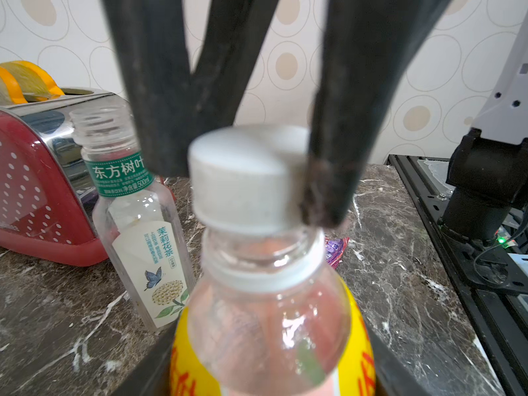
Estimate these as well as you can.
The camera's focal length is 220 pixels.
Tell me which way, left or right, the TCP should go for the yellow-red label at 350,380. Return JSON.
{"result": "right"}

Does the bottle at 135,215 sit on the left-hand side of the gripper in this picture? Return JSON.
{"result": true}

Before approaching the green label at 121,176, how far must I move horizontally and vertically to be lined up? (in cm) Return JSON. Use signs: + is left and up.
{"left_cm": 10.7, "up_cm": 2.7}

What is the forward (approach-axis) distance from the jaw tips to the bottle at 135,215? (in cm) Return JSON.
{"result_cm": 8.6}

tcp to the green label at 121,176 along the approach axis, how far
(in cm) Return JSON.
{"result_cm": 8.9}

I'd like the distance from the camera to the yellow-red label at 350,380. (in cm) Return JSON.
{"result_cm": 5.8}

